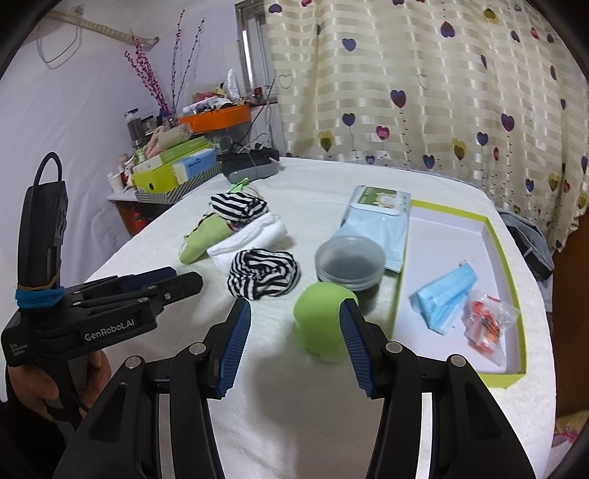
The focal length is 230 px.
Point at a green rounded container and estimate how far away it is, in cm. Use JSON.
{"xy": [322, 324], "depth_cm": 15.8}
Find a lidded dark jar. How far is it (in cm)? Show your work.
Position in the image: (350, 263)
Edge pixels: (316, 250), (384, 272)
Apparent size = √((384 - 316)² + (272 - 250)²) = 71 px
Physical size ≈ 6.9 cm
Distance from the camera = focal length · physical size / apparent size = 230 · 6.9 / 71 = 22.4 cm
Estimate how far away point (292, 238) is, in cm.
34.3
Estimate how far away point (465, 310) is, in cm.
18.6
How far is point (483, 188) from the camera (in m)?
0.564
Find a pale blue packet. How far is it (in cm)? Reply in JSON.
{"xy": [379, 217], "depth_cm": 24.8}
